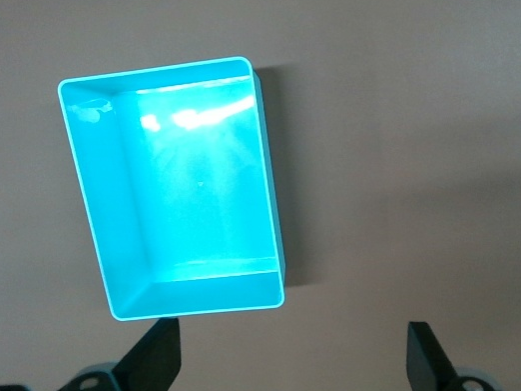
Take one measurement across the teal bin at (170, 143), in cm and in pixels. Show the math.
Actual span: about 24.6 cm
Edges: (85, 205), (271, 179)
Apparent span = sqrt((271 - 85)^2 + (205 - 179)^2) = 188 px
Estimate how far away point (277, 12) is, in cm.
53.3
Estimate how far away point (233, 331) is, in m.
0.635
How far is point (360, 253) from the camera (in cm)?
60.2
